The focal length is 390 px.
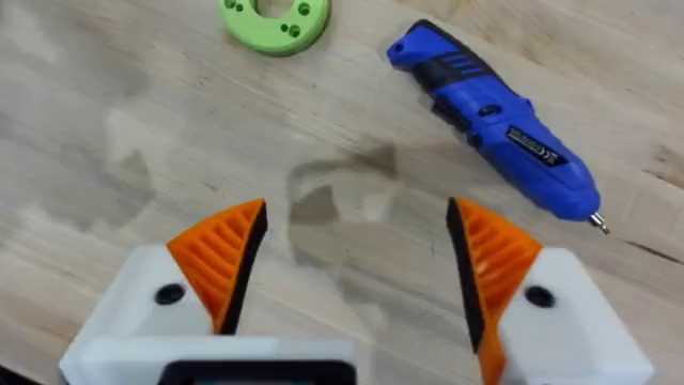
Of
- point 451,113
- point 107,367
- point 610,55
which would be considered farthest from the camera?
point 610,55

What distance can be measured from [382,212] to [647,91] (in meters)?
0.244

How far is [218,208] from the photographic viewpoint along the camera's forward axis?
0.350 m

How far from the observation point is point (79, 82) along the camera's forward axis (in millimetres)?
347

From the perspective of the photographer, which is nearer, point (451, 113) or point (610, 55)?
point (451, 113)

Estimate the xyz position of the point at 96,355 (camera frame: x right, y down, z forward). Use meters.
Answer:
(-0.063, 0.043, 0.098)

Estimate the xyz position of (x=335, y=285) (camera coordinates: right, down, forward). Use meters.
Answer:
(-0.010, 0.088, 0.351)

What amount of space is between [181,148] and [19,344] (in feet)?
0.809

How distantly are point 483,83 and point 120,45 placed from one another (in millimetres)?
308

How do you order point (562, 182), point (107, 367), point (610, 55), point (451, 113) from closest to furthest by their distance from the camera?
point (107, 367) < point (562, 182) < point (451, 113) < point (610, 55)

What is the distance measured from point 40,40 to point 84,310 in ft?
0.815

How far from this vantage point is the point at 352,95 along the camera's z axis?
0.337 m

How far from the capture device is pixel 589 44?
0.325m

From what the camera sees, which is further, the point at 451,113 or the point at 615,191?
the point at 615,191

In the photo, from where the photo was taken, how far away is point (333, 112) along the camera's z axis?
0.339 m

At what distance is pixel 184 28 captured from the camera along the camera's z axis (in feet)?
1.113

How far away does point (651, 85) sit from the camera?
1.068ft

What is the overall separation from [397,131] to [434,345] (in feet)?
0.640

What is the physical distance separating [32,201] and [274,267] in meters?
0.231

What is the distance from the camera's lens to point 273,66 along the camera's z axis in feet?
1.110

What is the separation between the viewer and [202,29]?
339 mm

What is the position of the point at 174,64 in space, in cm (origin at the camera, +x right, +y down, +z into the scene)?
(-15.1, -10.7, 34.2)
